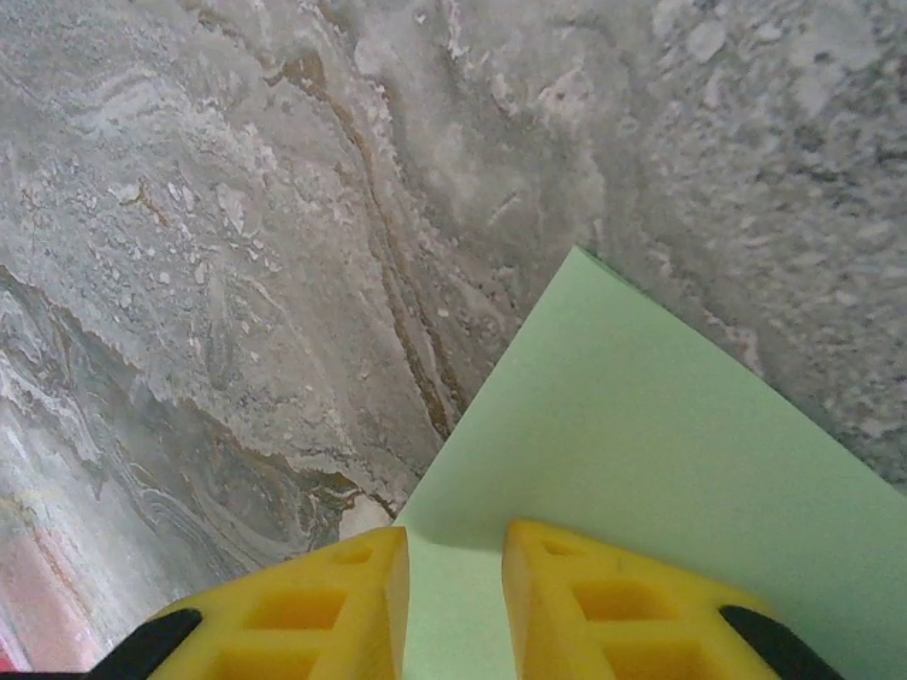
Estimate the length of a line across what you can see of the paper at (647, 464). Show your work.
Real size: about 6.2 cm
Edge pixels: (432, 464), (862, 464)
Apparent size = 862 - 432 = 430 px
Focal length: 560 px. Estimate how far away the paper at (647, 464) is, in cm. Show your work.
Depth = focal length * real size / apparent size = 560 * 6.2 / 430 = 8.1 cm
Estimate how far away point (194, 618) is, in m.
0.062
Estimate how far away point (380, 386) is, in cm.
10.3
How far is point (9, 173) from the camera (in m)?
0.174
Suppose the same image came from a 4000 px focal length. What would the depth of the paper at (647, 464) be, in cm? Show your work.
Depth = focal length * real size / apparent size = 4000 * 6.2 / 430 = 57.7 cm
